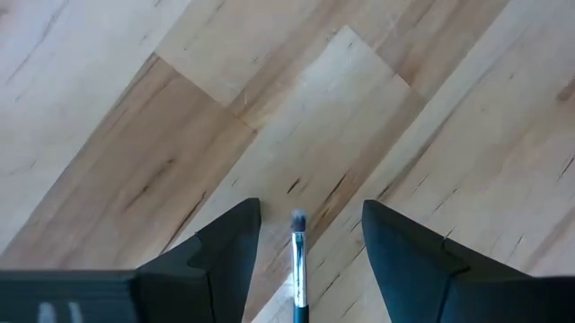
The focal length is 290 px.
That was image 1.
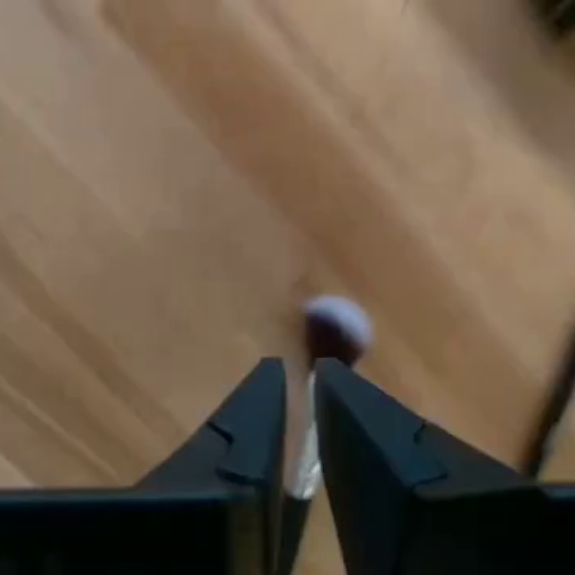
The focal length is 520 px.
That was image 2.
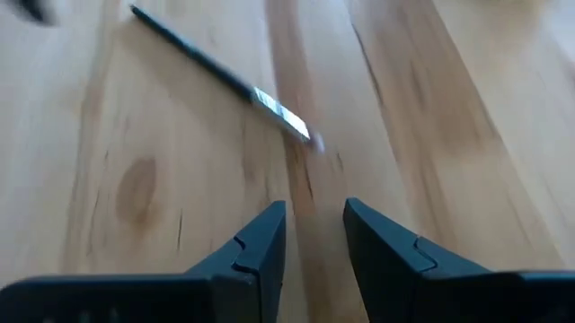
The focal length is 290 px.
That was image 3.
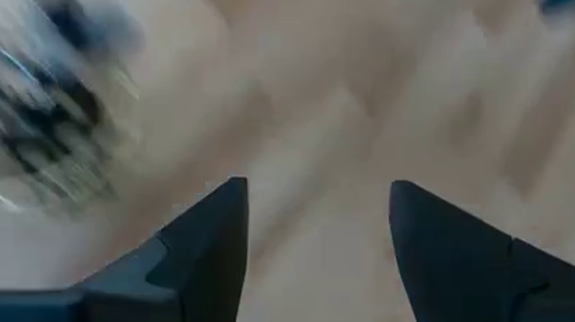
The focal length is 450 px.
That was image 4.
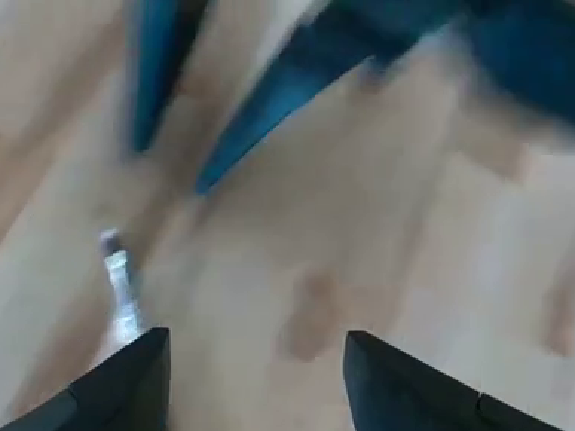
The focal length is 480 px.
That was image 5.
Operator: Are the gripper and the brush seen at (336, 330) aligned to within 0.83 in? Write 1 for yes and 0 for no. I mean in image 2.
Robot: 0
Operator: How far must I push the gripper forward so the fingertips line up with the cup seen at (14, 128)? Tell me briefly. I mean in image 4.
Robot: 5.8 in along the approach axis.
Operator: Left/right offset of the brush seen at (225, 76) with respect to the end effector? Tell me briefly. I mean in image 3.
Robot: Looks like 1.6 in to the left.
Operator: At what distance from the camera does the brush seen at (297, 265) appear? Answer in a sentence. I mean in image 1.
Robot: I'd say 4.5 in.
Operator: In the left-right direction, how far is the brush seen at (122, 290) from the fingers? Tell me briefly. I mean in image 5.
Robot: About 1.8 in to the left.
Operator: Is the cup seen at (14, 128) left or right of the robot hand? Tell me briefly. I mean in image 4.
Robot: The cup seen at (14, 128)? left.
